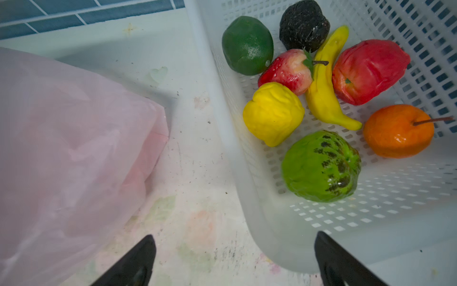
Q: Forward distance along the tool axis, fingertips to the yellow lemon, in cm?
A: about 11.1 centimeters
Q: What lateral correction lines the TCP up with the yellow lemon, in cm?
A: right: 4.7 centimeters
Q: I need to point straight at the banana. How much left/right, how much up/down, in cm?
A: right: 12.4 centimeters, up: 5.9 centimeters
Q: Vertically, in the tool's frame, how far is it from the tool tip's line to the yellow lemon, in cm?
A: up: 4.1 centimeters
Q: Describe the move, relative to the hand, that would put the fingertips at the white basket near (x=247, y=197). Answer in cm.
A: right: 1.3 centimeters, up: 0.3 centimeters, forward: 2.8 centimeters
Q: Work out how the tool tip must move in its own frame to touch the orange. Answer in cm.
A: right: 18.6 centimeters, up: 2.2 centimeters, forward: 10.6 centimeters
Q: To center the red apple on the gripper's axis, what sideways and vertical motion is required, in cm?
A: right: 15.9 centimeters, up: 7.9 centimeters
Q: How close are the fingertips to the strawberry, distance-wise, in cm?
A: about 19.2 centimeters
